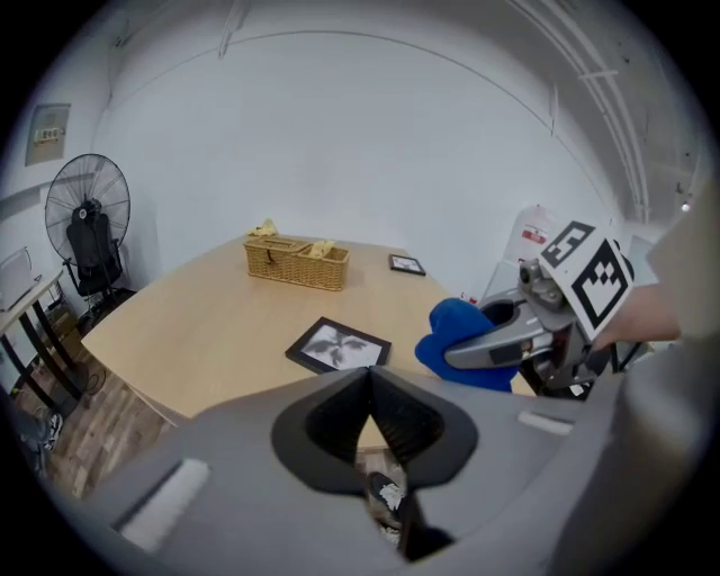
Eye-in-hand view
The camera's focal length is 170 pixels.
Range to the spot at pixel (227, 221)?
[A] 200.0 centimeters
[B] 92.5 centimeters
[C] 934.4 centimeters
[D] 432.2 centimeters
B
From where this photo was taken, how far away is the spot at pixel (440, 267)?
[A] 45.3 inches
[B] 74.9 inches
A
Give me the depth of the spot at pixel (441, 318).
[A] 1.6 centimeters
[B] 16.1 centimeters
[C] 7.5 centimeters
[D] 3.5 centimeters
B
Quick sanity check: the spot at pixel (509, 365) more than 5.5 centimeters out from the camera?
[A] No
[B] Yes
B
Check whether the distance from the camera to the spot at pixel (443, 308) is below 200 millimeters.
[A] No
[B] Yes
B
